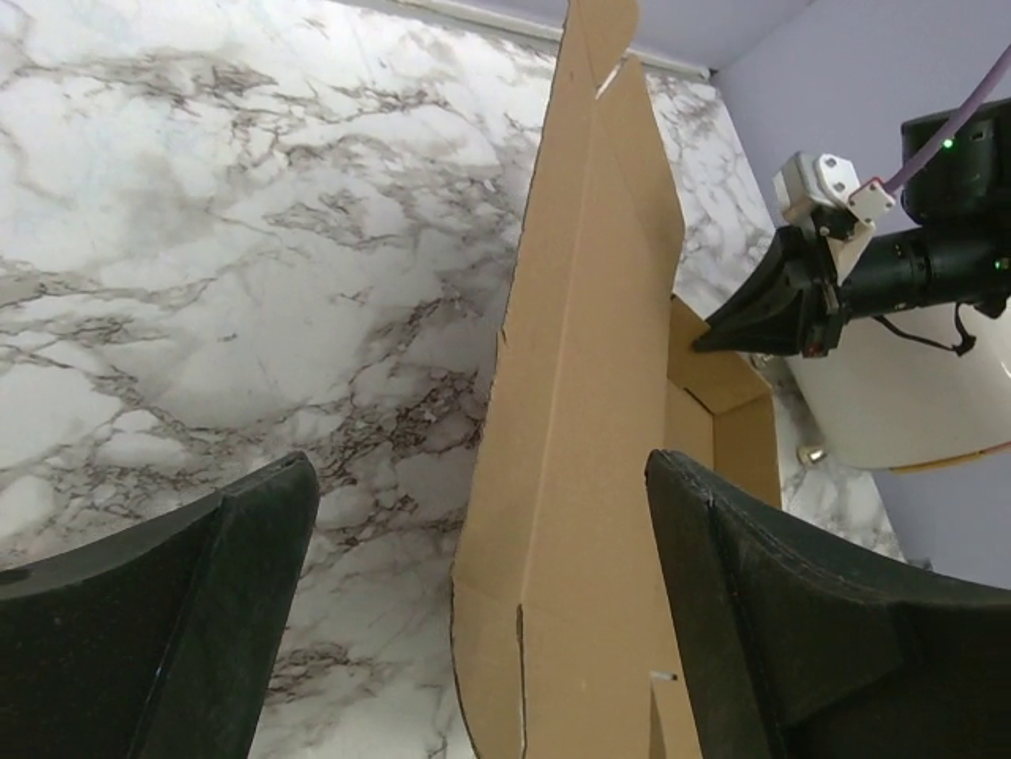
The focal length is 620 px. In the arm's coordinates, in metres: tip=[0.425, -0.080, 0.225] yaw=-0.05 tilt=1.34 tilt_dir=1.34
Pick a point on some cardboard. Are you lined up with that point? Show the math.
Cardboard: at (566, 664)
Where the gripper would land if lowered straight down: (229, 560)
Gap right in the image ≈ 0.096 m
Gap up in the image ≈ -0.046 m
Image right, in the arm's axes = (cos(yaw), sin(yaw)) = (cos(-0.05), sin(-0.05)) = (0.999, -0.050)
Image up, in the arm's axes = (-sin(yaw), cos(yaw)) = (0.050, 0.999)
Move = gap right × image right + gap up × image up = 0.096 × (0.999, -0.050) + (-0.046) × (0.050, 0.999) = (0.094, -0.051) m
Target = tip + move = (0.425, -0.080) + (0.094, -0.051) = (0.519, -0.131) m
Distance to move = √(0.094² + (-0.051)²) = 0.107 m
Lined up (within 0.02 m)? 0.107 ≥ 0.02, so no
